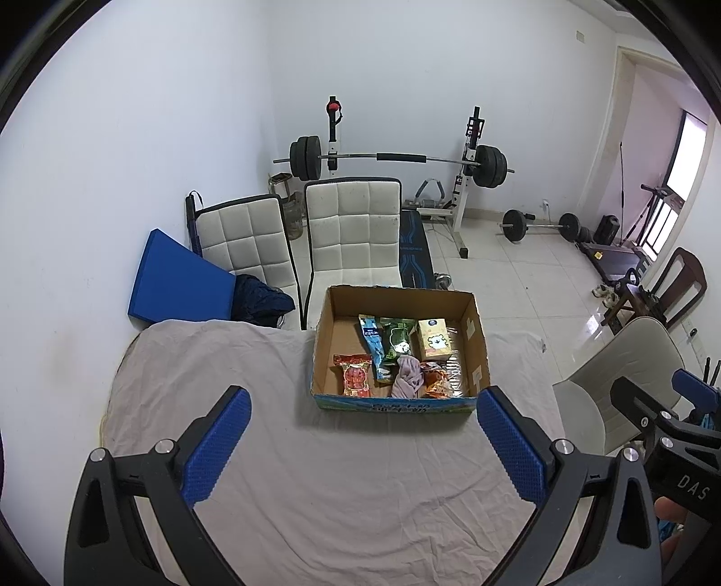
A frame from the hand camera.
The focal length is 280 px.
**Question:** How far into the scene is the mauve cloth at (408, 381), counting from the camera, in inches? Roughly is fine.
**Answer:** Around 20 inches.

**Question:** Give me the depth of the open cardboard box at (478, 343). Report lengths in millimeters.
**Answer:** Around 531 millimeters.

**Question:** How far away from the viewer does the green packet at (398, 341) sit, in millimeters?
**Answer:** Around 589 millimeters.

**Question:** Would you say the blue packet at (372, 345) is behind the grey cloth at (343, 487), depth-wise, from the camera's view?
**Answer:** Yes.

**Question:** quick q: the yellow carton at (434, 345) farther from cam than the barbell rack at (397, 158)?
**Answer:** No.

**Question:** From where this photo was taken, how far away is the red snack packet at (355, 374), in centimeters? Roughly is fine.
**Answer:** Around 54 centimeters.

